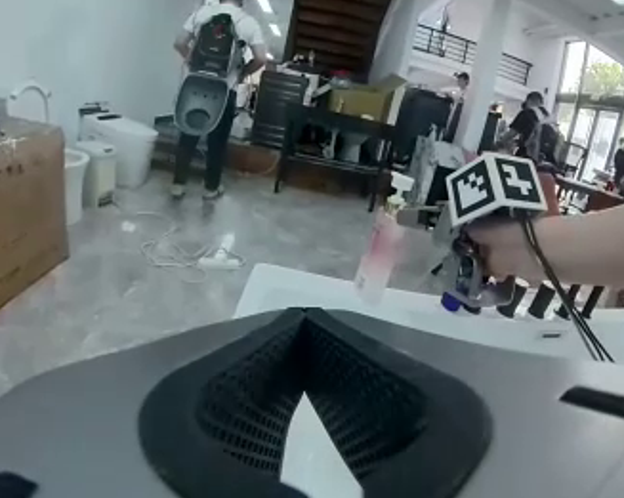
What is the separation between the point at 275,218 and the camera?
7.253 feet

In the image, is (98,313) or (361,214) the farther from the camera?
(361,214)

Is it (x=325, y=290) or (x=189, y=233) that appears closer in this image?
(x=325, y=290)

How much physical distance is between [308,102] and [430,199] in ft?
5.14

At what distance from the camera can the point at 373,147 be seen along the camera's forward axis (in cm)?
325.9

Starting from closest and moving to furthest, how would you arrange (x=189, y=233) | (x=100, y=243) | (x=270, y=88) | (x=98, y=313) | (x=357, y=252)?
(x=98, y=313) < (x=100, y=243) < (x=189, y=233) < (x=357, y=252) < (x=270, y=88)

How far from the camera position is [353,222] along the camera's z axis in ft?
8.13

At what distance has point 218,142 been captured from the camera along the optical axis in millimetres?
1989

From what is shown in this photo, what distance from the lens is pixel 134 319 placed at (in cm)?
109.3

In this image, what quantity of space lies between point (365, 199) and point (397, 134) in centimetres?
90.1

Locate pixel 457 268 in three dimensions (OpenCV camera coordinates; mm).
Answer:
(172, 29, 335)

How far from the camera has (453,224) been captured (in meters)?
0.31

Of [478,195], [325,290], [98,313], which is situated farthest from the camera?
[98,313]

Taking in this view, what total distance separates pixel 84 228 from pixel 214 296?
92.8cm

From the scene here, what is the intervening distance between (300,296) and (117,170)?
81.80 inches

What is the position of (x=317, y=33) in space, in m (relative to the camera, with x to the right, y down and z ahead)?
(0.119, -3.166, 3.475)

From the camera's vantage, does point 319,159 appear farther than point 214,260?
Yes

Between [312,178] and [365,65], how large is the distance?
8.208ft

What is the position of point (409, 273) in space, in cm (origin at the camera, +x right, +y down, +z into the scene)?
(64.1, 18.0, 192.6)

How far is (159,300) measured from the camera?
4.002 ft

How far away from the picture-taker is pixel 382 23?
3.29m

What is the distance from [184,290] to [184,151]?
45.52 inches

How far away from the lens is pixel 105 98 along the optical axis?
1966 millimetres
